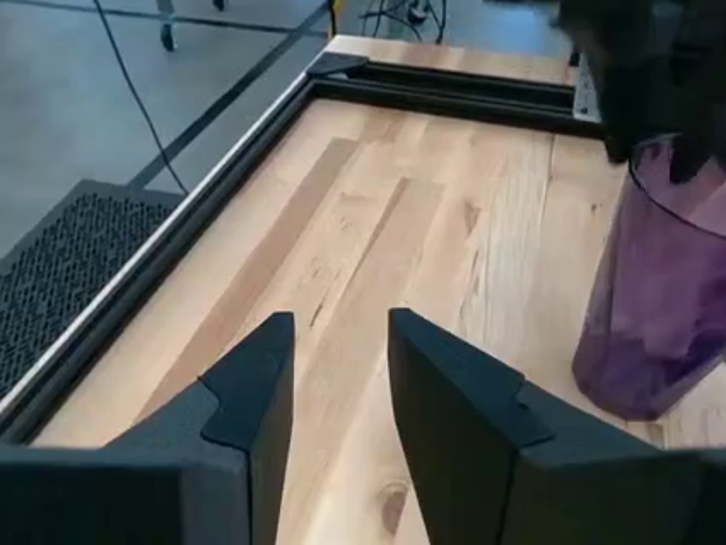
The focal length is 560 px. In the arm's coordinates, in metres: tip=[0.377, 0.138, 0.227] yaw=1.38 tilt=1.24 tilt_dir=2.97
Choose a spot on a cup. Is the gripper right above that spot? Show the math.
Cup: pixel (721, 238)
Going straight down, the gripper lands: below the picture
Gap right in the picture: about 0.167 m
Gap up in the picture: about 0.107 m
Picture right, in the arm's axes = (cos(yaw), sin(yaw)) = (cos(1.38), sin(1.38)) = (0.190, 0.982)
Picture up, in the arm's axes = (-sin(yaw), cos(yaw)) = (-0.982, 0.190)
Move = gap right * picture right + gap up * picture up = 0.167 * (0.190, 0.982) + 0.107 * (-0.982, 0.190) = (-0.073, 0.184) m
New position = tip + move = (0.377, 0.138) + (-0.073, 0.184) = (0.304, 0.322) m
Distance to move = sqrt((-0.073)^2 + 0.184^2) = 0.198 m
Lined up (within 0.02 m)? 0.198 >= 0.02, so no
